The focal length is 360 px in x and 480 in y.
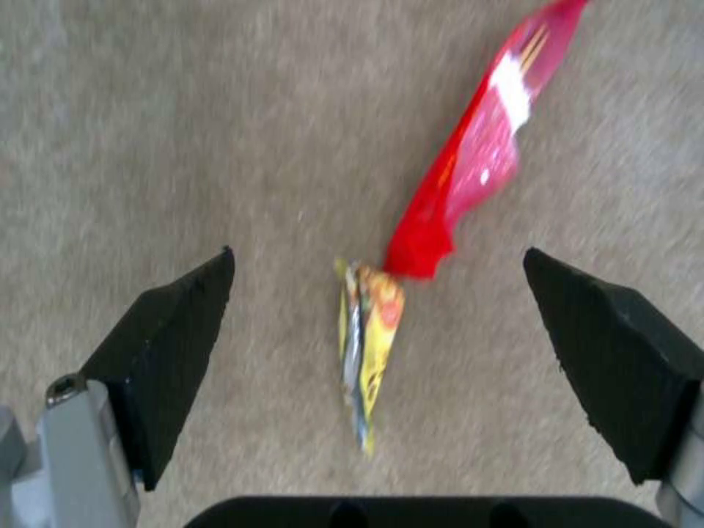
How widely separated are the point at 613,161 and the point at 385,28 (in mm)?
225

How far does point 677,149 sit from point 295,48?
14.01 inches

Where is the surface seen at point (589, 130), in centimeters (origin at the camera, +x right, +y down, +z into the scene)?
(21.2, -9.0, 31.7)

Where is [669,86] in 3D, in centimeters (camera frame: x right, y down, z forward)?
(29.4, -12.3, 32.7)

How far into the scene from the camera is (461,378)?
30.2 cm

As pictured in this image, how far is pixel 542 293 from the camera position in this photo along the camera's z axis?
0.374 feet

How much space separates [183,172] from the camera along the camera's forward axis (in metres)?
0.28

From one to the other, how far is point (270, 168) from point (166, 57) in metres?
0.10

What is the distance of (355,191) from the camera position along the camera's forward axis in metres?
0.29

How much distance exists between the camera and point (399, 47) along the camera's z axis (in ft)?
0.97

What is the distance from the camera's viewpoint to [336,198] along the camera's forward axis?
11.38 inches

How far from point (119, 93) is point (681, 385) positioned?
33.5 centimetres

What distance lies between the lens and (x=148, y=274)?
0.857 ft

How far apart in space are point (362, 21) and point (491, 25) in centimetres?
11.4

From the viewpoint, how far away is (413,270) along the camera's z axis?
29.5cm

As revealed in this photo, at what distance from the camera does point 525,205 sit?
30.9 centimetres

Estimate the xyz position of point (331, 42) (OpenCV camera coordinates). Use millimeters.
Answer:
(-18, -136, 289)

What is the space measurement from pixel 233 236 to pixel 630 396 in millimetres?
256
